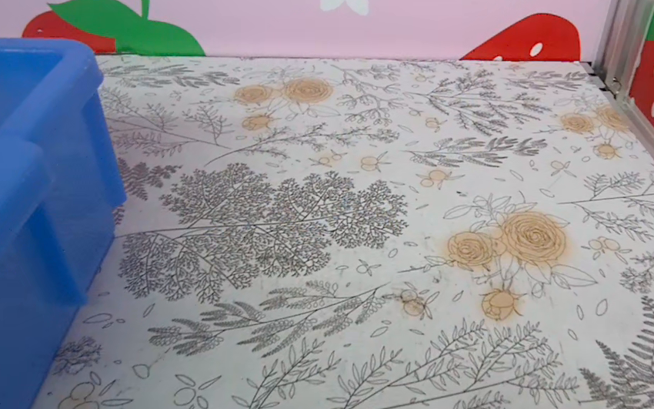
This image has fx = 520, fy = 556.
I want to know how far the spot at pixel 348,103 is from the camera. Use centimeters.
It's roughly 41.5 cm from the lens.

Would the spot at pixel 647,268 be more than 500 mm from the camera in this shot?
no

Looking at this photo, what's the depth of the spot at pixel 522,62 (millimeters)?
Its depth is about 508 mm.

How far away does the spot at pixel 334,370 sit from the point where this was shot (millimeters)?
Roughly 245 mm.

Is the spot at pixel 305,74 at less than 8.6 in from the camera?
no

